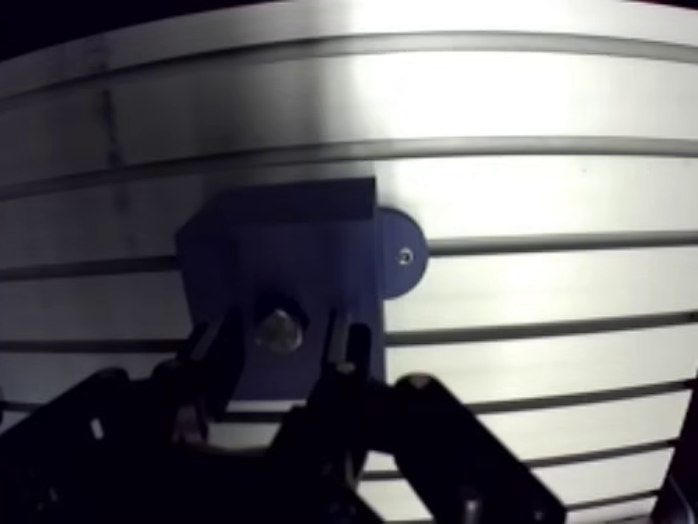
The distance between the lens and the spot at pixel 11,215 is 0.27 meters.
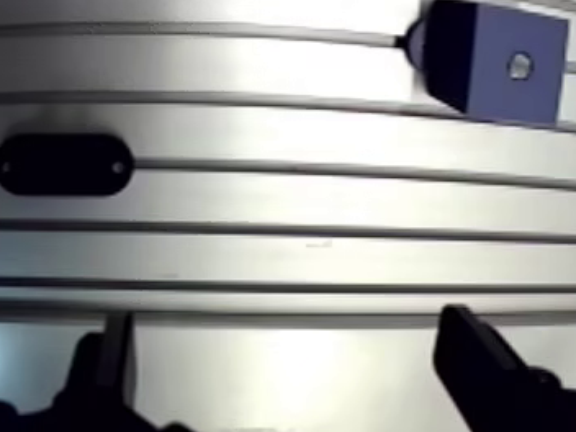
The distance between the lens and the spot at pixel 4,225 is 0.45 meters.
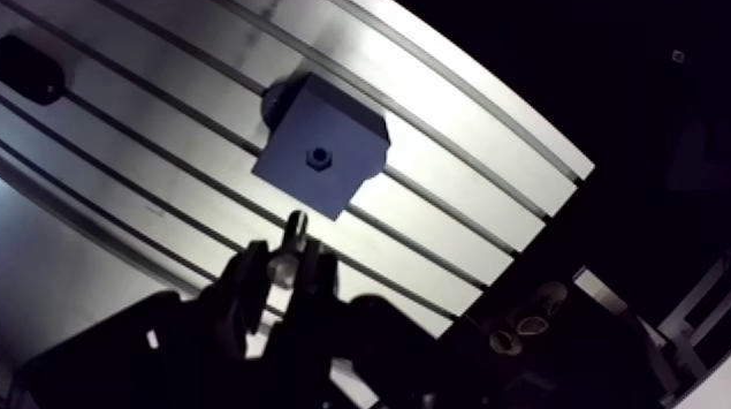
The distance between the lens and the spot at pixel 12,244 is 0.40 meters.
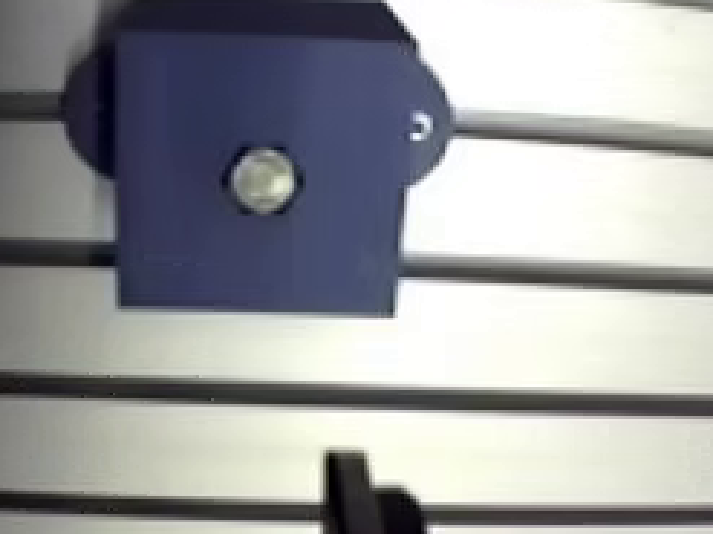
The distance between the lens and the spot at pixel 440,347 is 0.38 meters.
